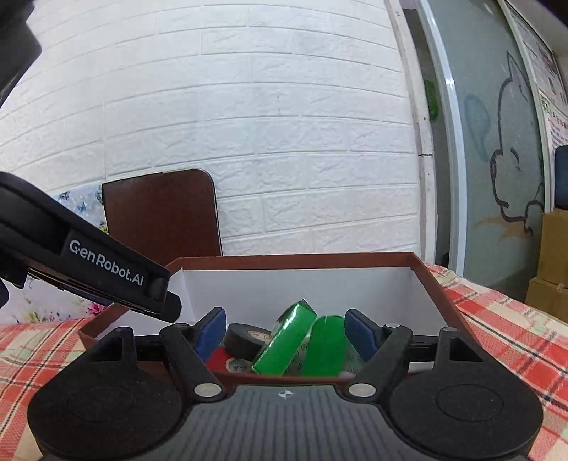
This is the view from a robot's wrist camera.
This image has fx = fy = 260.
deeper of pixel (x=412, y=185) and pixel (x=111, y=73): Pixel (x=412, y=185).
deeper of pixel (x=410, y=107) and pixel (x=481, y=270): Pixel (x=481, y=270).
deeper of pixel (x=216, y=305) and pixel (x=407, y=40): Pixel (x=407, y=40).
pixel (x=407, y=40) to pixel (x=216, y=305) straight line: 76.0 centimeters.
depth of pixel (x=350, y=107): 49.4 centimeters.
